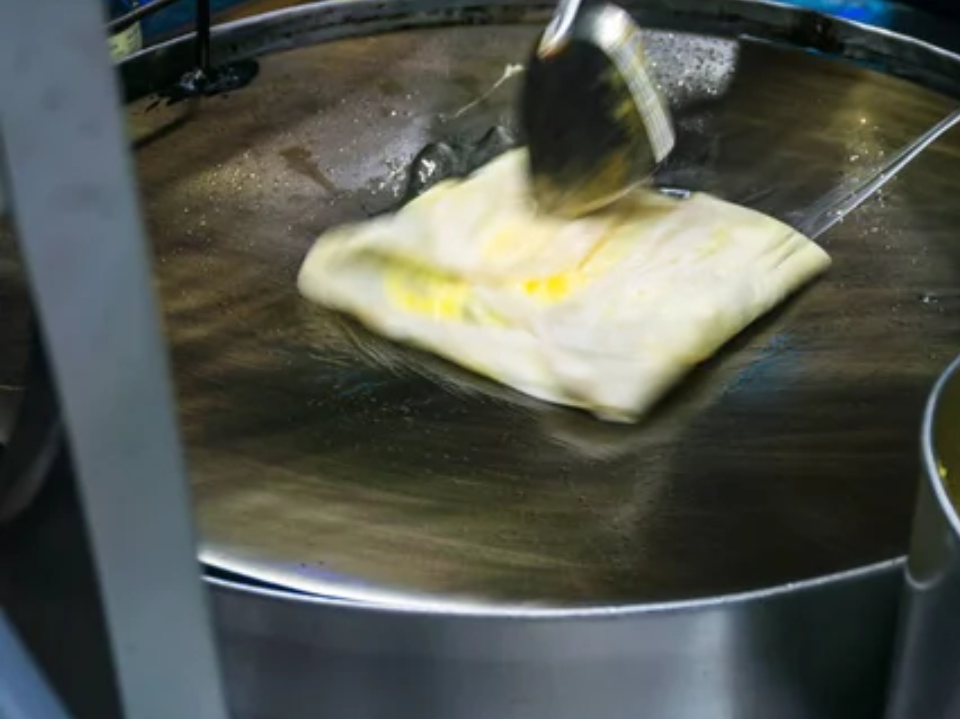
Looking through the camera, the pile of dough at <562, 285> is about 96.8 centimetres away.
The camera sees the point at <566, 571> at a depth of 83.2 centimetres.
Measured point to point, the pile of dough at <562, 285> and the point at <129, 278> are 39.6 centimetres apart.
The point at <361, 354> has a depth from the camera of 95.2 centimetres.
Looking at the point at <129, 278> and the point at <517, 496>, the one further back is the point at <517, 496>.
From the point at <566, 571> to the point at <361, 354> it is 17.9 centimetres.
